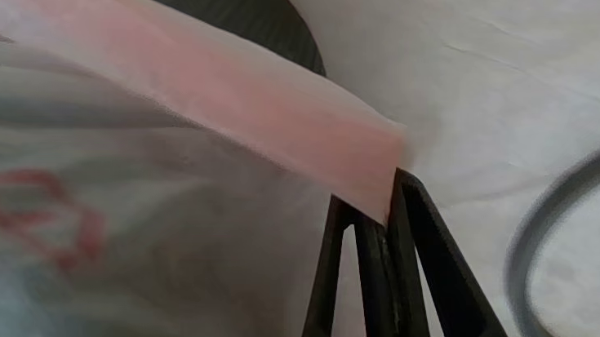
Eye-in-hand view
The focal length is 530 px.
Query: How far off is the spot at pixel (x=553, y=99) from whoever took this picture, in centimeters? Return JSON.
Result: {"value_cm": 31.3}
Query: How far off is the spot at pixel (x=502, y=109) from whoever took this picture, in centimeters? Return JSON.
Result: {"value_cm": 32.2}
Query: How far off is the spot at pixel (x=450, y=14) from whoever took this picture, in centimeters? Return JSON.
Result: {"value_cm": 29.7}
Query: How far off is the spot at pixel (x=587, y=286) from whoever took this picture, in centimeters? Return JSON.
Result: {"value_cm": 38.4}
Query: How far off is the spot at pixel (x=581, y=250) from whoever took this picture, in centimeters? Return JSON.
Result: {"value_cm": 36.8}
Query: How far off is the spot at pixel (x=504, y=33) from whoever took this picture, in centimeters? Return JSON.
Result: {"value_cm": 29.7}
